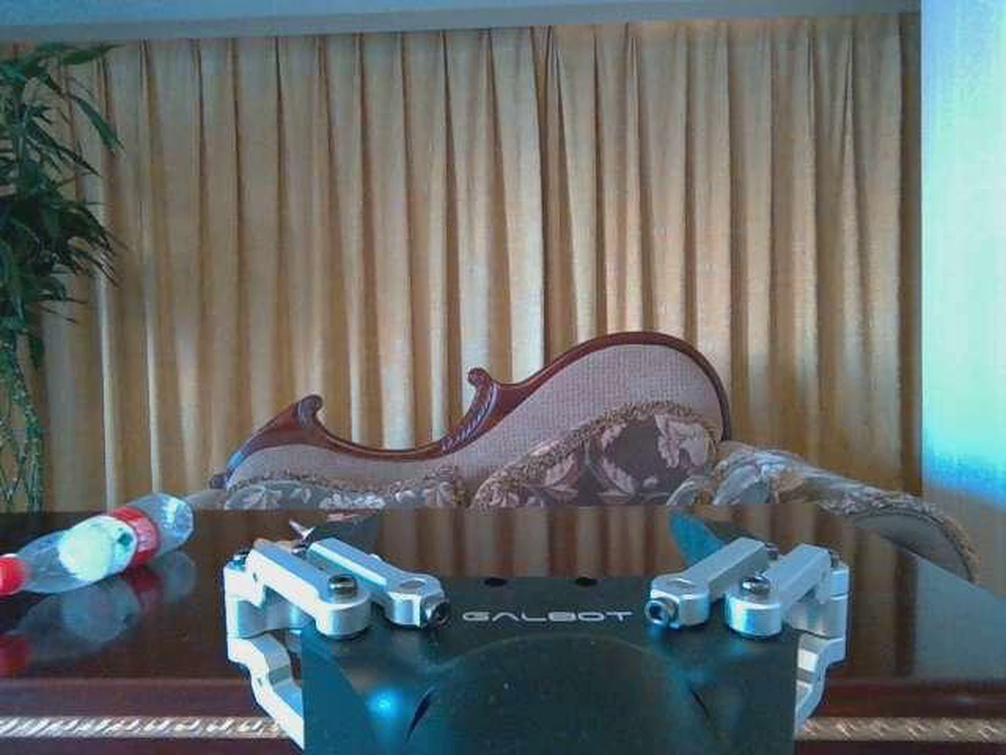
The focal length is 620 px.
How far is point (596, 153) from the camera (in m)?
2.545
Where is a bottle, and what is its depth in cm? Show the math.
Location: (113, 541)
Endpoints: (83, 520), (105, 576)
Apparent span = √((105 − 83)² + (576 − 520)²) = 60 px
Physical span ≈ 5.8 cm
Distance = focal length × physical span / apparent span = 620 × 5.8 / 60 = 59.9 cm
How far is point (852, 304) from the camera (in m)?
2.545
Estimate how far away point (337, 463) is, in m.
1.993
